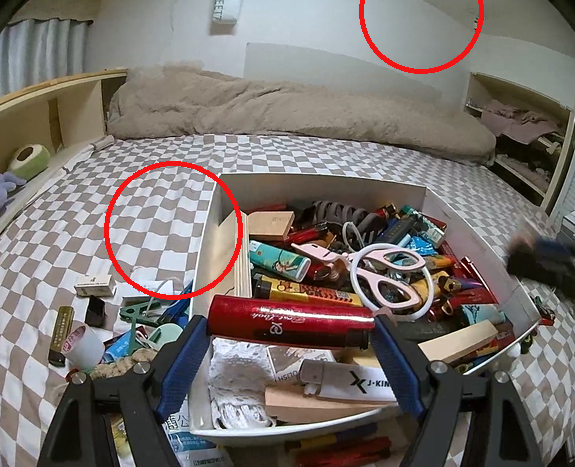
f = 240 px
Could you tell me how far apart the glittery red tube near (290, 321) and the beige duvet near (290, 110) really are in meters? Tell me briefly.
Estimated: 0.926 m.

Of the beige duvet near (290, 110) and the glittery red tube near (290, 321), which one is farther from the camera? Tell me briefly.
The beige duvet, I'd say.

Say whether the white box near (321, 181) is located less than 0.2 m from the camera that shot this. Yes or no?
No

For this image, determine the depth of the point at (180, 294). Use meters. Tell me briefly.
About 0.256 m from the camera.

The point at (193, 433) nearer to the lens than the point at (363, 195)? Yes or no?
Yes

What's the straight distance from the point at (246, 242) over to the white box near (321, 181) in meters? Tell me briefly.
That's roughly 0.135 m.

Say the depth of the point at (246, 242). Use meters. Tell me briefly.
Close to 0.226 m.

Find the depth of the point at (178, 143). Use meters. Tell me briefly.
Around 0.715 m.

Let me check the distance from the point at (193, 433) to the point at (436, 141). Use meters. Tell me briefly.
About 1.228 m apart.

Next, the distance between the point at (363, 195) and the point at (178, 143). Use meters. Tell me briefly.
~0.664 m

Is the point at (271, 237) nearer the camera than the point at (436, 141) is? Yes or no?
Yes

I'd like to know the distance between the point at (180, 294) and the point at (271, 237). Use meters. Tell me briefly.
Around 0.127 m, point to point.

